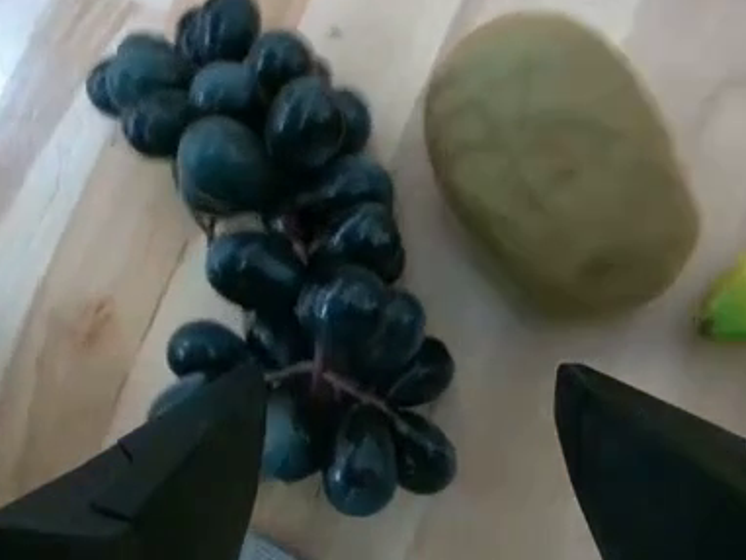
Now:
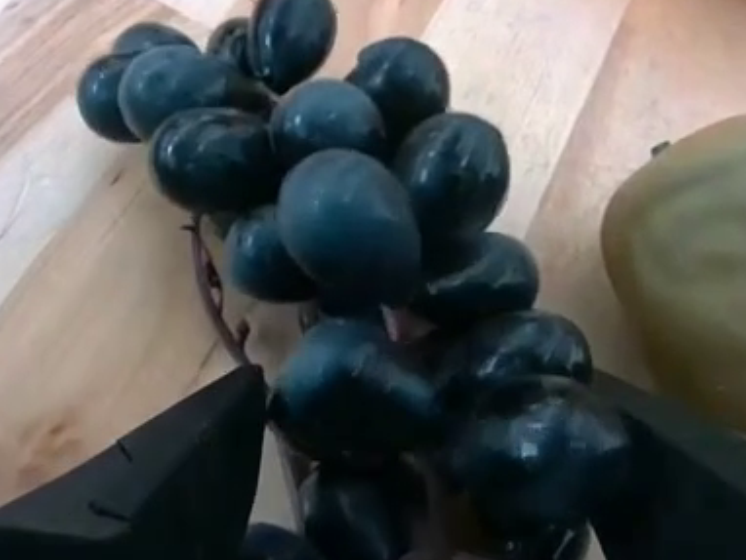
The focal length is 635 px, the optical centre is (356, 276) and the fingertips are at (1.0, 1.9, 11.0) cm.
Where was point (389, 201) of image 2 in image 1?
[242, 149]
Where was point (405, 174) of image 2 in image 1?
[268, 125]
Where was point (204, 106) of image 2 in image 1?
[156, 91]
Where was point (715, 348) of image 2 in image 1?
[471, 208]
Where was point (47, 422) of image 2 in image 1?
[94, 305]
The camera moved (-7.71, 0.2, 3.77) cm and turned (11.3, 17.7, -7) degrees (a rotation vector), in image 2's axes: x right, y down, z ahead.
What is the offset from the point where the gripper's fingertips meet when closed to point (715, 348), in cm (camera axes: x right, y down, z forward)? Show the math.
In image 1: (471, 208)
Lens distortion: small
With the camera's turn undone = (471, 208) rotated by (-11.3, -17.7, 7) degrees = (273, 337)
Disparity in x = 273 - 715 = -442 px
Pixels from centre = 273 - 356 = -83 px
Depth = (focal length · move right - pixels from centre · move ahead) / disparity = (635 · (-7.71) - (-83) · 3.77) / (-442) = (-4895.85 - (-312.91)) / (-442) = -4582.94 / (-442) = 10.4 cm
Right of the camera = (x - centre x) · depth / focal length = (715 - 356) · 10.4 / 635 = 5.9 cm
Down from the camera = (y - centre y) · depth / focal length = (348 - 276) · 10.4 / 635 = 1.2 cm
From the fingertips = (right, down, depth) - fingertips = (5.9, 1.2, 10.4) - (1.0, 1.9, 11.0) = (4.9, -0.7, -0.6) cm
Is that point where the fingertips would close? maybe
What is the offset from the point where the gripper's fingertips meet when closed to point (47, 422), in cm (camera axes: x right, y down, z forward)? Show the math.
In image 1: (94, 305)
Lens distortion: small
With the camera's turn undone = (94, 305) rotated by (-11.3, -17.7, 7) degrees = (-202, 400)
Disparity in x = -202 - 47 = -249 px
Pixels from centre = -202 - 356 = -558 px
Depth = (focal length · move right - pixels from centre · move ahead) / disparity = (635 · (-7.71) - (-558) · 3.77) / (-249) = (-4895.85 - (-2103.66)) / (-249) = -2792.19 / (-249) = 11.2 cm
Right of the camera = (x - centre x) · depth / focal length = (47 - 356) · 11.2 / 635 = -5.5 cm
Down from the camera = (y - centre y) · depth / focal length = (422 - 276) · 11.2 / 635 = 2.6 cm
From the fingertips = (right, down, depth) - fingertips = (-5.5, 2.6, 11.2) - (1.0, 1.9, 11.0) = (-6.5, 0.7, 0.2) cm
Is that point where the fingertips would close? no
